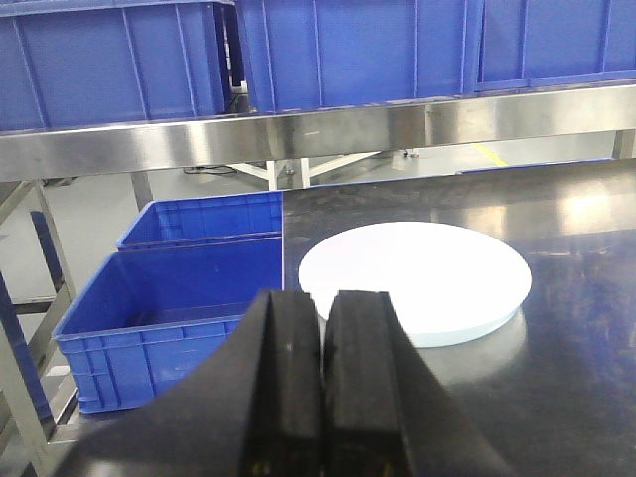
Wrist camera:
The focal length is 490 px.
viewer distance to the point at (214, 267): 45.5 inches
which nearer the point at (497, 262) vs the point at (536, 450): the point at (536, 450)
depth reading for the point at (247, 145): 24.5 inches
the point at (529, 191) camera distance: 22.2 inches
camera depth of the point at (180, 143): 24.2 inches
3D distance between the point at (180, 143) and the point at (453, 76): 14.4 inches
